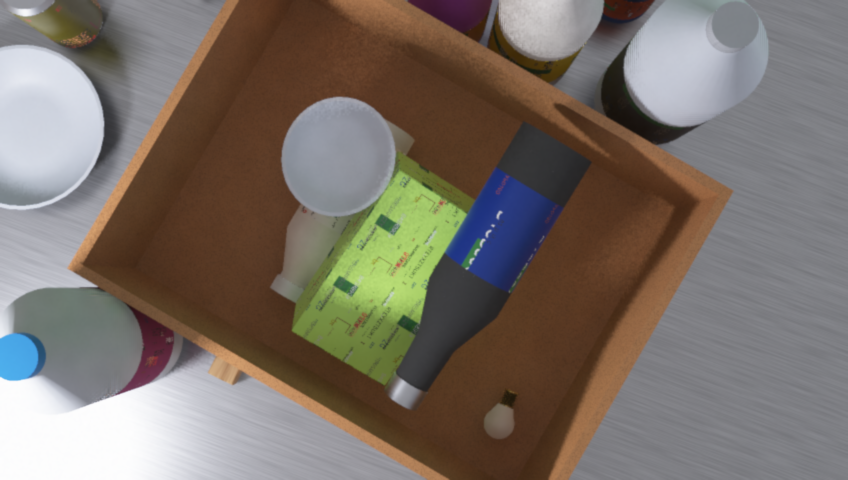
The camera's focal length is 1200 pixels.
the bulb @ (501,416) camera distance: 1028 mm.
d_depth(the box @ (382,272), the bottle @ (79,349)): 149 mm.
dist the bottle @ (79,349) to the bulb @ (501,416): 385 mm.
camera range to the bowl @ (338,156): 962 mm.
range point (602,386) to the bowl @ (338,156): 276 mm.
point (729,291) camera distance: 1060 mm.
